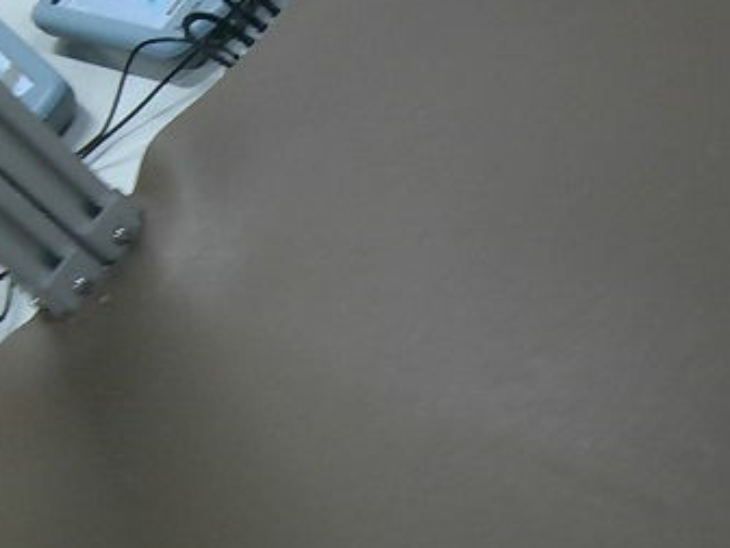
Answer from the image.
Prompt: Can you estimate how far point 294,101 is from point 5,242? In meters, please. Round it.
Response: 0.16 meters or so.

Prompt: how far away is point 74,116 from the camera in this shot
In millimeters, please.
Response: Depth: 823 millimeters.

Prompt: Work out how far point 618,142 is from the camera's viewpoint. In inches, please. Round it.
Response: Point 618,142 sits about 17 inches away.

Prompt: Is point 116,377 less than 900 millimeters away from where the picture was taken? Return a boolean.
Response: True

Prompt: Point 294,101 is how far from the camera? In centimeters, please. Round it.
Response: Somewhere near 54 centimeters.

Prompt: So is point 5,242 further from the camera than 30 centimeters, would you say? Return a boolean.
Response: True

